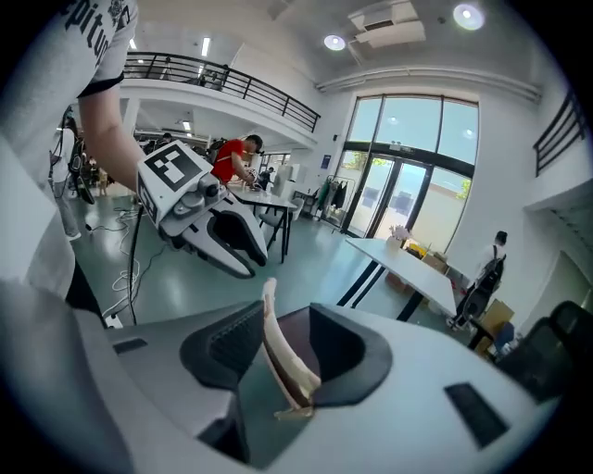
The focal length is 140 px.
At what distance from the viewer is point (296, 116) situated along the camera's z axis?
3661 mm

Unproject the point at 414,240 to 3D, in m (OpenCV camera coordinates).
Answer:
(2.743, 0.121, 2.511)

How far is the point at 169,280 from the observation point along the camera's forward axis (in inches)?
37.35

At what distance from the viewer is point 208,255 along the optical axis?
0.139 m

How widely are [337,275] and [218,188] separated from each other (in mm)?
1940

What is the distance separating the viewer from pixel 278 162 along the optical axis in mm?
5616

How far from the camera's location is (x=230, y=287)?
3.818ft

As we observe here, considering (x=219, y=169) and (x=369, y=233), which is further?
(x=369, y=233)

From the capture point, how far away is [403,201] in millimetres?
2719

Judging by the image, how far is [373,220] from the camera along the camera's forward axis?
330.5 centimetres

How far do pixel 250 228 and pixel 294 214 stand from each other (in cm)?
155.4

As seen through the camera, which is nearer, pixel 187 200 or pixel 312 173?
pixel 187 200

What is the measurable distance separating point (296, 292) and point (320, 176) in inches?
155.37

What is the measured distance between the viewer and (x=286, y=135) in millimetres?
3839

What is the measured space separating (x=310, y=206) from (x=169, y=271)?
4.239 meters

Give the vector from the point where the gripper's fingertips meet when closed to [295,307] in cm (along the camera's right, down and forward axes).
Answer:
(3.9, 59.8, 104.9)

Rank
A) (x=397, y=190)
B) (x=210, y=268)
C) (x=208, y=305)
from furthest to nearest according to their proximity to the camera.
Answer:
(x=397, y=190) → (x=210, y=268) → (x=208, y=305)

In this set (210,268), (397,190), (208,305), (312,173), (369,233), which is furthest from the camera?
(312,173)

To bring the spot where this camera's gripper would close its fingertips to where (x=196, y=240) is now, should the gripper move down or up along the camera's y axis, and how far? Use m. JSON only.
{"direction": "up", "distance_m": 0.047}

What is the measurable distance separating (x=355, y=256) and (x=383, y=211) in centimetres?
153.2

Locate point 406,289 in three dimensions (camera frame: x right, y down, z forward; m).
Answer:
(1.979, 0.942, 1.912)

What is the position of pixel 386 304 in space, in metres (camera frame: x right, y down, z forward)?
(1.233, 0.899, 1.487)

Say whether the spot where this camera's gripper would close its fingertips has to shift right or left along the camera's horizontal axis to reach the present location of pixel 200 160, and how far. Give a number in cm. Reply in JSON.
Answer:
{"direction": "left", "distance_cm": 11.0}

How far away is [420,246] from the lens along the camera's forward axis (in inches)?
86.03

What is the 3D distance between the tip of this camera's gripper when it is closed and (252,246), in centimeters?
10.7

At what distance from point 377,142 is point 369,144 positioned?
0.247m

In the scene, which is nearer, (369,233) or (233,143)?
(233,143)
